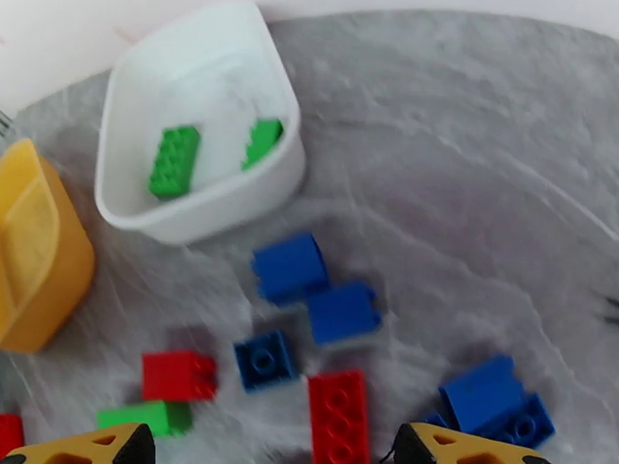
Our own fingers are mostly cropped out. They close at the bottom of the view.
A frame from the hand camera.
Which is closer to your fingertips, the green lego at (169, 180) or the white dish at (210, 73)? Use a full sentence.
Of the green lego at (169, 180) and the white dish at (210, 73), the one closer to the gripper's fingertips is the green lego.

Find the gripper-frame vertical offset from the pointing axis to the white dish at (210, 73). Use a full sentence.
The TCP, moving up or down in gripper coordinates to center on the white dish at (210, 73), needs to go 3.6 inches up.

